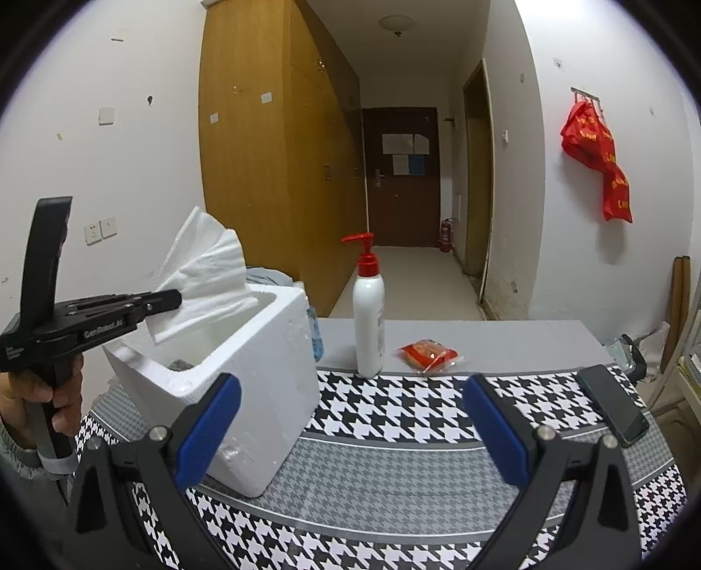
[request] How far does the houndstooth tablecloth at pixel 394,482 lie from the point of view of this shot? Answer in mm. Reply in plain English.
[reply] Along the camera's viewing axis, the houndstooth tablecloth at pixel 394,482 is 223 millimetres out.
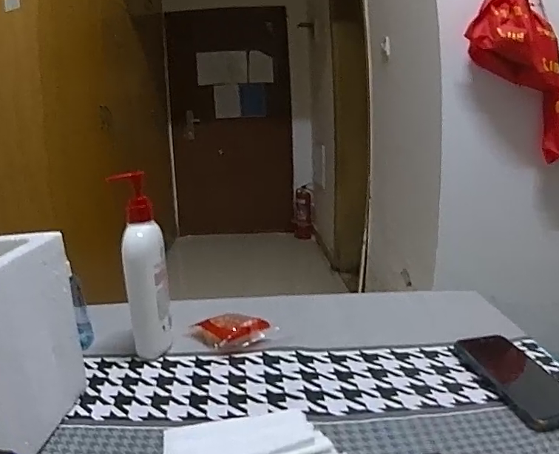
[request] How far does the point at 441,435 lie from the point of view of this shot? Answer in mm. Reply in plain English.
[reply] Along the camera's viewing axis, the point at 441,435 is 336 millimetres out.
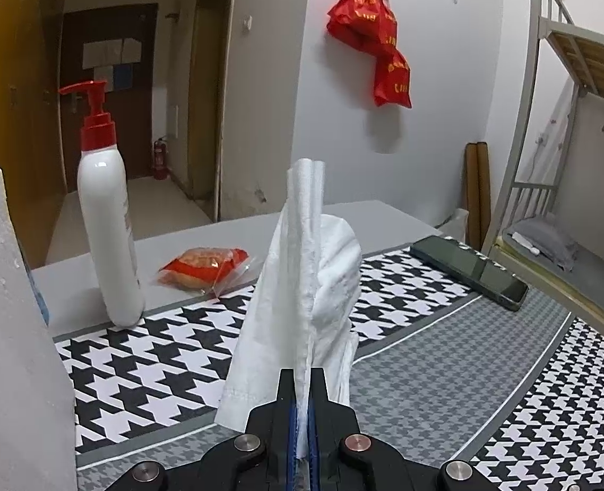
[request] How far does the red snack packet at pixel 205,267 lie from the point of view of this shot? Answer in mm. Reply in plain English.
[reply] Along the camera's viewing axis, the red snack packet at pixel 205,267 is 298 millimetres out.
